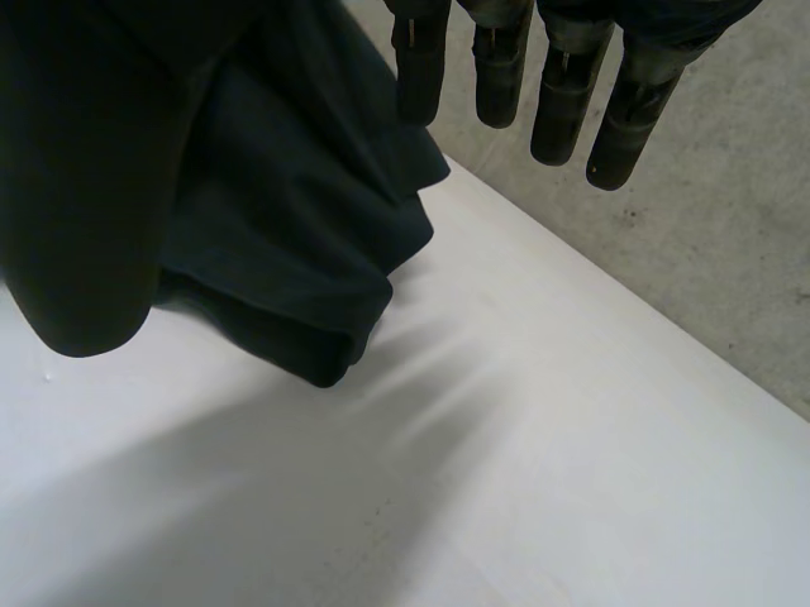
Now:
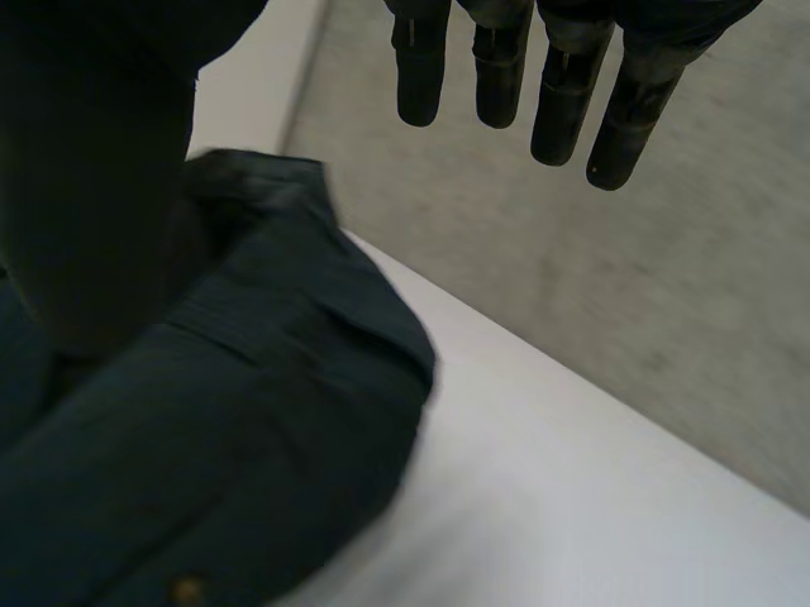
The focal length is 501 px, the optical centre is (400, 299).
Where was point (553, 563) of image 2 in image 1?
[509, 362]
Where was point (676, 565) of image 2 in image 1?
[626, 382]
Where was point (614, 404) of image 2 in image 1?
[580, 257]
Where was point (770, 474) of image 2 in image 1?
[717, 333]
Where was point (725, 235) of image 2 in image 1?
[726, 82]
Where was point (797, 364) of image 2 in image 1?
[769, 225]
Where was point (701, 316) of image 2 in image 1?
[683, 172]
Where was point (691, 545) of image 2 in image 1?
[641, 372]
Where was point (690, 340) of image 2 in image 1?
[667, 197]
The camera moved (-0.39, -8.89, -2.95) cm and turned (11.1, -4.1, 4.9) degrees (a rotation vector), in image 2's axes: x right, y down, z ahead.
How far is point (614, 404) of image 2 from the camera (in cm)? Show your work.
Match in image 1: (580, 257)
Lens distortion: small
Without the rotation = (580, 257) rotated by (-11.1, 4.1, -4.9) degrees = (621, 337)
Parallax in y = 337 - 404 = -67 px
Pixels from centre = 337 - 299 = 38 px
Depth = (focal length * move down - pixels from centre * move ahead) / parallax = (501 * (-8.89) - 38 * (-2.95)) / (-67) = (-4453.89 - (-112.1)) / (-67) = -4341.79 / (-67) = 64.8 cm
